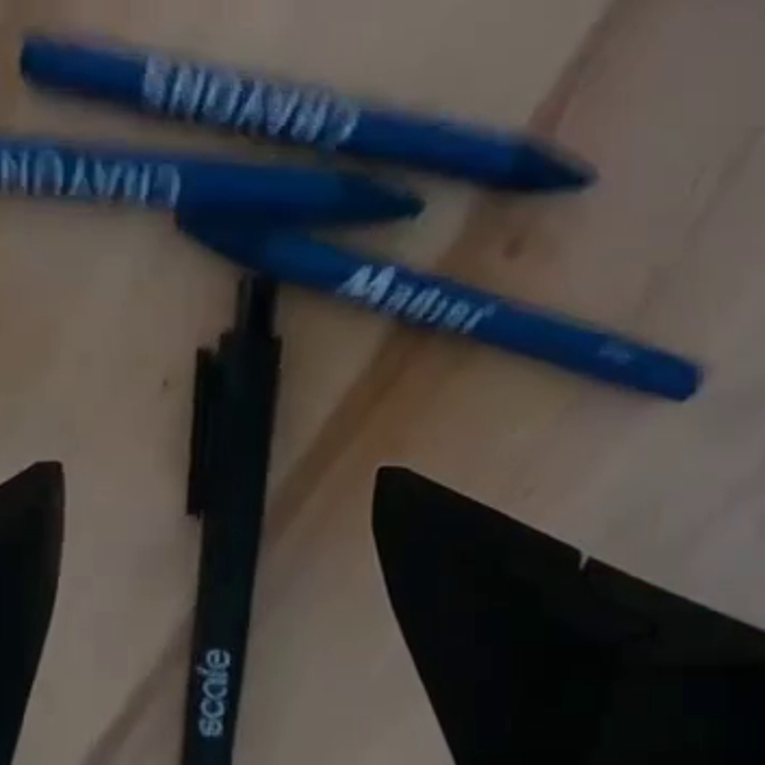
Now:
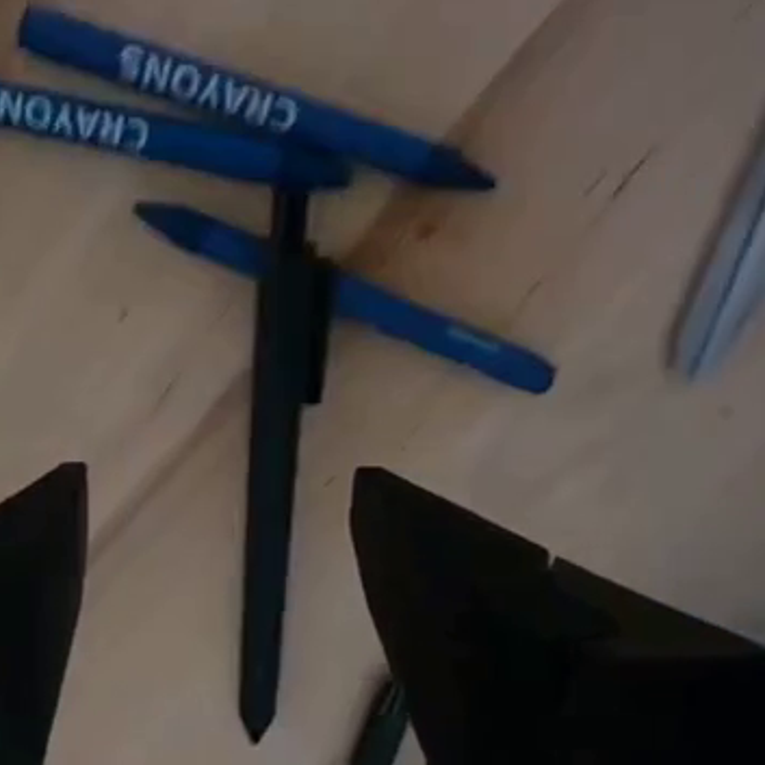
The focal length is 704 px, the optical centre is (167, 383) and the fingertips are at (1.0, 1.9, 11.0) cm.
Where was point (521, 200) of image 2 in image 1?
[619, 196]
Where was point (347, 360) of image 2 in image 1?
[455, 396]
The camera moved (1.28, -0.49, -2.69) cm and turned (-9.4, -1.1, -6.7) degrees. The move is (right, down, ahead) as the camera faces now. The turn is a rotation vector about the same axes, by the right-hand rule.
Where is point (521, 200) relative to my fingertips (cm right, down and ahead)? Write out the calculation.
Same point in image 1: (619, 196)
Lens distortion: small
Without the rotation = (619, 196) rotated by (9.4, 1.1, 6.7) degrees = (691, 123)
Disparity in x = 691 - 521 = 170 px
Pixels from centre = 691 - 167 = 524 px
Depth = (focal length * move right - pixels from centre * move ahead) / disparity = (704 * 1.28 - 524 * (-2.69)) / 170 = (901.12 - (-1409.56)) / 170 = 2310.68 / 170 = 13.6 cm
Right of the camera = (x - centre x) * depth / focal length = (521 - 167) * 13.6 / 704 = 6.8 cm
Down from the camera = (y - centre y) * depth / focal length = (200 - 383) * 13.6 / 704 = -3.5 cm
From the fingertips = (right, down, depth) - fingertips = (6.8, -3.5, 13.6) - (1.0, 1.9, 11.0) = (5.8, -5.4, 2.6) cm
Would the fingertips close on that exact spot? no
